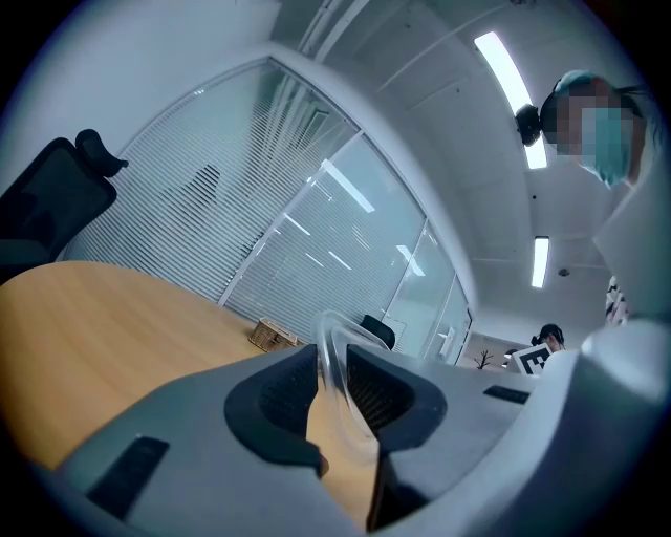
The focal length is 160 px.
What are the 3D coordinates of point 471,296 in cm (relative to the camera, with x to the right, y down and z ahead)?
(287.0, 59.1, 270.2)

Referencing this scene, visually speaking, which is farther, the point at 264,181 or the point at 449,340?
the point at 449,340

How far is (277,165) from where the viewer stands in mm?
867

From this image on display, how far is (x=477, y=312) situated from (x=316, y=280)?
430.3 centimetres

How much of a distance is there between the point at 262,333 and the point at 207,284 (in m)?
0.432

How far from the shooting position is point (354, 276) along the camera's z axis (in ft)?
3.870

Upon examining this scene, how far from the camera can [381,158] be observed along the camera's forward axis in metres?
1.294

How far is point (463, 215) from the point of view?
2164 mm

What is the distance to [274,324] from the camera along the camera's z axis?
70.4cm

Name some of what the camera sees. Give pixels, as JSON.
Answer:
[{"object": "container", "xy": [333, 361]}]

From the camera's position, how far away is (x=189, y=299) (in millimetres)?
530

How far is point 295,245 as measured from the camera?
0.952 meters

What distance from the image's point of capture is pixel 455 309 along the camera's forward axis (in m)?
2.263

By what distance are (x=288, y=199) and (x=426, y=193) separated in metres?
1.671

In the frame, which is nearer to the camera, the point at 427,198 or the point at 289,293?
the point at 289,293

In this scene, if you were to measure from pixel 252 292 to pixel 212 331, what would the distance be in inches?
15.49

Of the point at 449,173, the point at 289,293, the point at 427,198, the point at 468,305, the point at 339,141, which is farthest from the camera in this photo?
the point at 468,305

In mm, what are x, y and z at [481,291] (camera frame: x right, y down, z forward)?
(3465, 539, 2927)
